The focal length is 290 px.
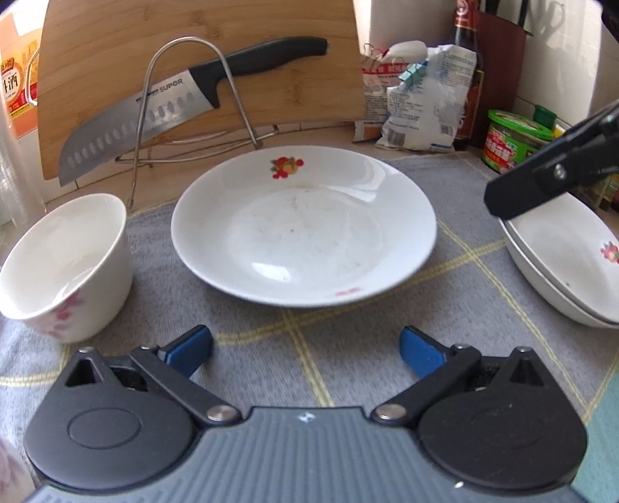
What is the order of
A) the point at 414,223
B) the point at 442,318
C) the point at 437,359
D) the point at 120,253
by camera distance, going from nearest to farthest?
the point at 437,359, the point at 120,253, the point at 442,318, the point at 414,223

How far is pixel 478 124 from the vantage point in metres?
0.358

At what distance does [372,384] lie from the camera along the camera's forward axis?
139 millimetres

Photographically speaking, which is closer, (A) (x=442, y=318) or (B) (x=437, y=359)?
(B) (x=437, y=359)

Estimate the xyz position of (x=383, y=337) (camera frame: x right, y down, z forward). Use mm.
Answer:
(43, 45, 159)

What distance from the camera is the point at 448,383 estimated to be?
0.072 meters

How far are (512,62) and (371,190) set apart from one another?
378 mm

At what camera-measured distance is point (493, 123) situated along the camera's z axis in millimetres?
310

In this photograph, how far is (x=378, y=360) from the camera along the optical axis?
0.148 metres

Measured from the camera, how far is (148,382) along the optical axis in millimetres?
77

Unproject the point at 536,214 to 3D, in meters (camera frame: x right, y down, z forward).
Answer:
(0.252, -0.050, 0.245)

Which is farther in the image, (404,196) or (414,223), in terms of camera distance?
(404,196)

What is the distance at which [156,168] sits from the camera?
30.8 centimetres

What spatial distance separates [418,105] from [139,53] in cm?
33.3

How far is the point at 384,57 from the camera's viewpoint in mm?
326

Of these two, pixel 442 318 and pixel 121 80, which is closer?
pixel 442 318

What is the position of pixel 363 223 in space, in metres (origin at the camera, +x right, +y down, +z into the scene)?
(0.043, -0.029, 0.226)

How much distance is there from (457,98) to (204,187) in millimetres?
333

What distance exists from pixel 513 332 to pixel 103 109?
407mm

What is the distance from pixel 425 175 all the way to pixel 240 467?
32.4cm

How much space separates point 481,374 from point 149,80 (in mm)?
333

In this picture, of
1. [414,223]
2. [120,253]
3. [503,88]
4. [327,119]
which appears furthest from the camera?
[503,88]

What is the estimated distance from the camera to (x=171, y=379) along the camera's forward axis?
0.075m
